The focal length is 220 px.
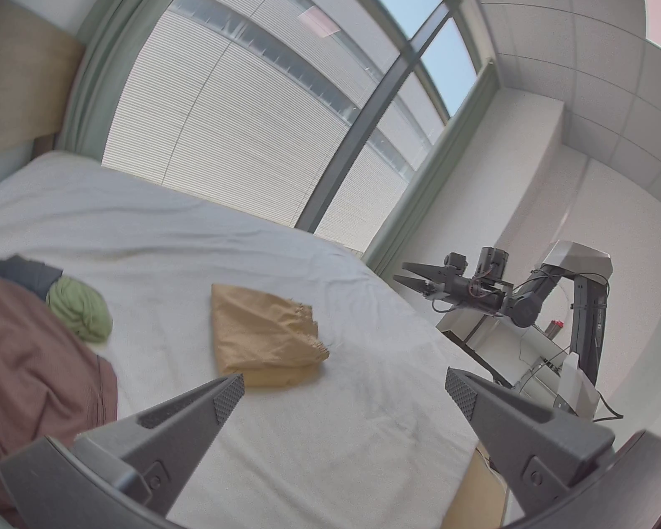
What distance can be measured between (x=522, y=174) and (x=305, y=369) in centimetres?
242.4

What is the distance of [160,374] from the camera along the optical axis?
0.259 m

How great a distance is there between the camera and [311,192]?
1.578m

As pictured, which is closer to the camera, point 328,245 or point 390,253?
point 328,245

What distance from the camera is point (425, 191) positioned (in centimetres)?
191.3

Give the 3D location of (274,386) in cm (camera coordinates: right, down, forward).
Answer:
(-10.5, 22.4, 36.0)

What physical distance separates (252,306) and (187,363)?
18.8cm

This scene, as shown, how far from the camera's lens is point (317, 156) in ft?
4.747

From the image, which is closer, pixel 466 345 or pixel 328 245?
pixel 328 245

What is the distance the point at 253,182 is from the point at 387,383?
4.287 ft

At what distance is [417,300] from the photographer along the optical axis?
203.1 cm

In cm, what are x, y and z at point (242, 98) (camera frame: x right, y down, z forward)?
(-49.4, -91.1, 96.7)

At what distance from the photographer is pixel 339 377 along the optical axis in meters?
0.465

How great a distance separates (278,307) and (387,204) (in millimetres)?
1754

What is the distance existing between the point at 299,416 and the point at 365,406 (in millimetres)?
164

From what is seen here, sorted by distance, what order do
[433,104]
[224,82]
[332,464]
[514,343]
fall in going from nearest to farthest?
[332,464] → [224,82] → [433,104] → [514,343]

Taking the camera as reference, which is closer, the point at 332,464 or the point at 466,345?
the point at 332,464

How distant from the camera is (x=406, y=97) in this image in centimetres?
146.7

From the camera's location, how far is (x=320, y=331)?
0.582m

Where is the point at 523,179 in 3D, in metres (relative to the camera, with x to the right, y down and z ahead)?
(1.813, -0.818, 1.514)

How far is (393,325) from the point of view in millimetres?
883

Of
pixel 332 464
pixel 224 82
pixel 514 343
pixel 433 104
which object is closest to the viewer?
pixel 332 464

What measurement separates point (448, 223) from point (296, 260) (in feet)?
5.579
